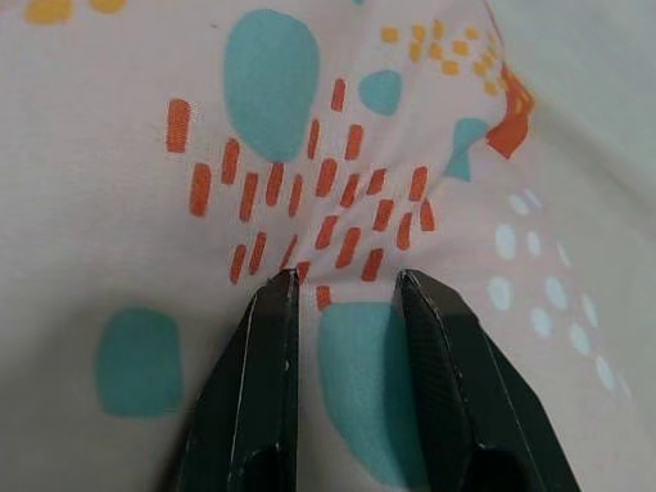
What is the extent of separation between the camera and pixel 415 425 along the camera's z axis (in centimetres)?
9.8

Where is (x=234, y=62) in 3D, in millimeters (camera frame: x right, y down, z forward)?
(-16, -31, 87)

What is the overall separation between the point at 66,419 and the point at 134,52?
0.056 m

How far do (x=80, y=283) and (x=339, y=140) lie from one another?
59mm

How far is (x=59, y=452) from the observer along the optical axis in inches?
2.85

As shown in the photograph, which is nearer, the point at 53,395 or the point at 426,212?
the point at 53,395

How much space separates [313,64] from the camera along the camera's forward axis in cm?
10.0

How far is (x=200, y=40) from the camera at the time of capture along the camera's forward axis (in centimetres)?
8.4

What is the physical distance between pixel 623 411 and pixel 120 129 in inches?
4.62

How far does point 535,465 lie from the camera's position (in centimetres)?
6.8

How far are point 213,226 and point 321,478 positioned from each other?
0.048 m

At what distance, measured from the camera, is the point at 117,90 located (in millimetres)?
77

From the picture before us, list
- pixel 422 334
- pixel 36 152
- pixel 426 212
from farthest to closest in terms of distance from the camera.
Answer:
pixel 426 212 > pixel 422 334 > pixel 36 152

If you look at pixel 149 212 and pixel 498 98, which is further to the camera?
pixel 498 98

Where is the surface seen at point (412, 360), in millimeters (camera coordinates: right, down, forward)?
(17, 22, 104)

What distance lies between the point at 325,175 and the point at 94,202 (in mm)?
49

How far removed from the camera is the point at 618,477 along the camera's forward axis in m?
0.108

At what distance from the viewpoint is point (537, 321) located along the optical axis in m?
0.122

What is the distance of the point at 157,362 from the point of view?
3.15 inches

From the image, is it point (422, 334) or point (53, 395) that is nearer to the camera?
point (53, 395)

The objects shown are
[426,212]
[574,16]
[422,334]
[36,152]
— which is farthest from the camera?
[574,16]

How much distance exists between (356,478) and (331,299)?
34 mm

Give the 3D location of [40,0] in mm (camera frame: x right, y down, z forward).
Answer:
(-45, -38, 78)
